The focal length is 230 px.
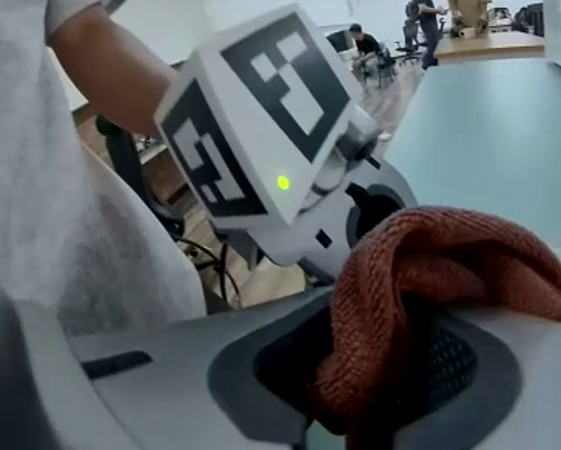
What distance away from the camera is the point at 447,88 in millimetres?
419

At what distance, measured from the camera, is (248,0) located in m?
2.97

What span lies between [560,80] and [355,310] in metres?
0.71

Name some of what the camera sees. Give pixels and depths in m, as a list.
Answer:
- reddish-brown cloth (426, 267): 0.077 m

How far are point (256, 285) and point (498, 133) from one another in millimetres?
1507

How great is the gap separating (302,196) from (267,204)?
0.01 metres

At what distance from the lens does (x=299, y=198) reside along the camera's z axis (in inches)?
3.32

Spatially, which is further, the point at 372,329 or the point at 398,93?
the point at 398,93

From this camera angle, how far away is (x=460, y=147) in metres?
0.25

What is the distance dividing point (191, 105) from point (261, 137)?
0.03 metres

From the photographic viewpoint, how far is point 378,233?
0.270 ft

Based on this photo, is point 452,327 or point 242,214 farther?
point 242,214

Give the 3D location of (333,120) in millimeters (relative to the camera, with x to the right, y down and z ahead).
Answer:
(22, -46, 96)

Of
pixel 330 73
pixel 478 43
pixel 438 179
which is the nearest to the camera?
pixel 330 73

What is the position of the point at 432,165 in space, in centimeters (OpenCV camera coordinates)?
(20.0, -7.6, 25.7)

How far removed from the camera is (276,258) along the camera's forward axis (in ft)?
0.37

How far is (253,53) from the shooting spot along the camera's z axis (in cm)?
7.1

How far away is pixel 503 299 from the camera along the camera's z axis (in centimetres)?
6.5
